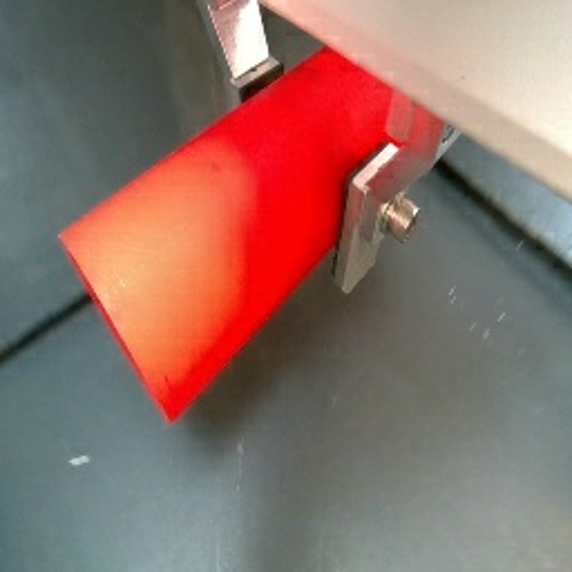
Prompt: Please verify whether the lens is less than 60 mm from point (488, 463).
Response: no

Prompt: In terms of distance to the camera, which is greater: point (23, 376) or point (188, 211)?
Response: point (23, 376)

Prompt: How far off is point (472, 494) from whoever took this picture?
Response: 139 mm

Prompt: How far into the scene is point (345, 383), counting from the camera?
Response: 159 mm

